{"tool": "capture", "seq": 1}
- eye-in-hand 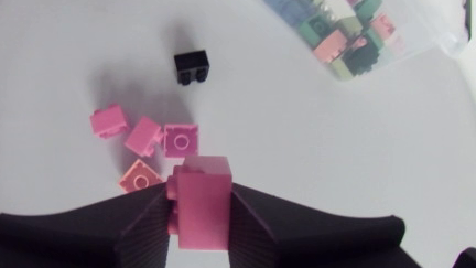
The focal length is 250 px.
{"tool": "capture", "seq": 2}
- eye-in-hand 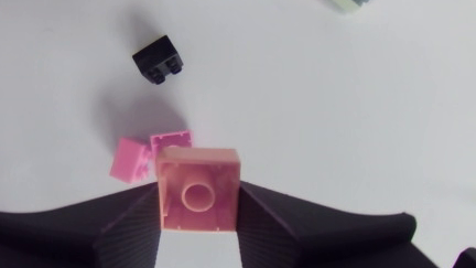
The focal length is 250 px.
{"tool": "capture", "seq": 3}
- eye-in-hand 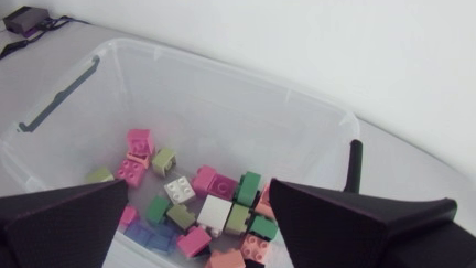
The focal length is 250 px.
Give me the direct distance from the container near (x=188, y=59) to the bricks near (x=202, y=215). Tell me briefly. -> They're about 17.6 centimeters apart.
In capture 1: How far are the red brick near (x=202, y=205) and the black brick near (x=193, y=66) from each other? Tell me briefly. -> They're about 16.6 centimeters apart.
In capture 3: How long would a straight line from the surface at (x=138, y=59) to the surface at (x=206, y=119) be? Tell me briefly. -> I'd say 10.3 centimeters.
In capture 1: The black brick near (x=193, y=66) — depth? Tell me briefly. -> Estimated at 22.6 centimeters.
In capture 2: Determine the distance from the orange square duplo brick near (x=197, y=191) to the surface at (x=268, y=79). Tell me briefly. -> Approximately 14.2 centimeters.
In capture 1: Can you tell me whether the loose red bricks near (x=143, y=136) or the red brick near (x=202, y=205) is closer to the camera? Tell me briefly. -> The red brick, by the look of it.
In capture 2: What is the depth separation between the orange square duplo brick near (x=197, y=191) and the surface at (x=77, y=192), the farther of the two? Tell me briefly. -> The surface at (x=77, y=192) is farther by 10.4 centimeters.
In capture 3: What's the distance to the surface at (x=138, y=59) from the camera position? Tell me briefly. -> That's 25.2 centimeters.
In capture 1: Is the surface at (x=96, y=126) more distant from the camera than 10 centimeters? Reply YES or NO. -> YES
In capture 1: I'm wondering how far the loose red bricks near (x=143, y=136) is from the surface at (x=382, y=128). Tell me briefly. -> 29.5 centimeters or so.
